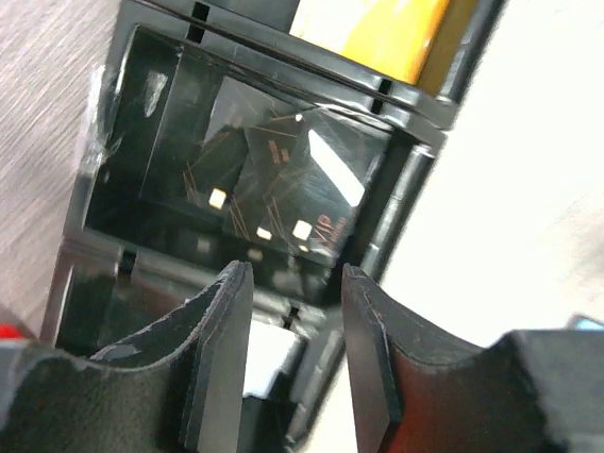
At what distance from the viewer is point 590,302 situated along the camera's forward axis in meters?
0.313

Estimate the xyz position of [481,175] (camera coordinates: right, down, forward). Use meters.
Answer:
(0.123, -0.035, 0.284)

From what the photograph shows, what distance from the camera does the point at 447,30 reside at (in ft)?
0.771

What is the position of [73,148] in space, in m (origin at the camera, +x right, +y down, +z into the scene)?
(-0.150, -0.051, 0.272)

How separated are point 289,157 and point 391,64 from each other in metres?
0.084

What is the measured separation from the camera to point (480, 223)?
294 mm

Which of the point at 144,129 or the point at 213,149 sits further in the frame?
the point at 213,149

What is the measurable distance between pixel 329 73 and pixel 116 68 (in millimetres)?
97

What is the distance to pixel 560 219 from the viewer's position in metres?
0.294

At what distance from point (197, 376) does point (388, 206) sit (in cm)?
19.2

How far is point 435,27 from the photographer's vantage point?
0.803 ft

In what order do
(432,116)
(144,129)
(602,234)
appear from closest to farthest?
(432,116), (144,129), (602,234)

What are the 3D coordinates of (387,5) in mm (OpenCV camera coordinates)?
(50, -130, 242)

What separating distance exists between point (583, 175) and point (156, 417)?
32.0cm

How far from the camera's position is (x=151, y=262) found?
21.4cm

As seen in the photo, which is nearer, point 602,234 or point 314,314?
point 314,314

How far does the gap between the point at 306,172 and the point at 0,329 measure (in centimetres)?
24.6

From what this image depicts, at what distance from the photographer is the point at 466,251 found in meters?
0.300

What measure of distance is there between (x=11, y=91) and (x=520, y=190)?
0.344 m

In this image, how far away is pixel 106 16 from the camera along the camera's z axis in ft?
0.821

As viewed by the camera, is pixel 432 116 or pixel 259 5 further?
pixel 259 5

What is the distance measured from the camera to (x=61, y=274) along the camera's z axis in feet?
0.709

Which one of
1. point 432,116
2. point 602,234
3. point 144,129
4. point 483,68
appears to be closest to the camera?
point 432,116
